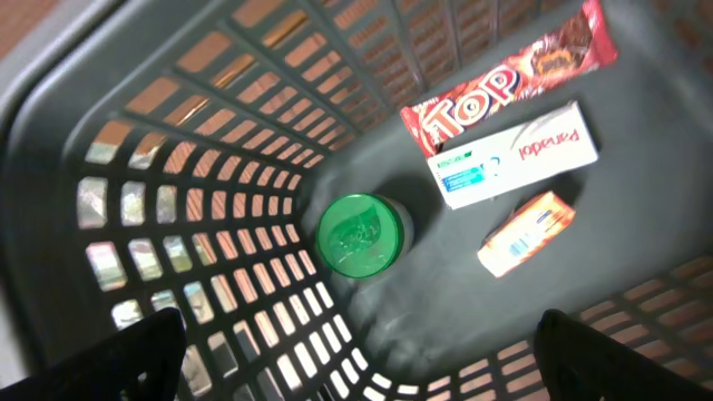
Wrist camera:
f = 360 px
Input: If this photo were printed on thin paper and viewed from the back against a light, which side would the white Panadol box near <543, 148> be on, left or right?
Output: Left
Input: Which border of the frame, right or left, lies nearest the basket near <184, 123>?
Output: Left
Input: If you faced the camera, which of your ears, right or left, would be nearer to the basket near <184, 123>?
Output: Right
